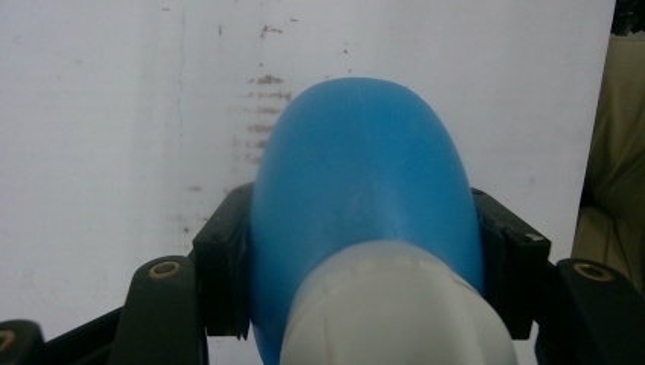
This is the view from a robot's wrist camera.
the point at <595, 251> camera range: 40.9cm
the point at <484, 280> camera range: 8.4cm
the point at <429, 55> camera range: 23.2cm
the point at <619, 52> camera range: 35.2cm
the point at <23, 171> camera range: 23.7cm
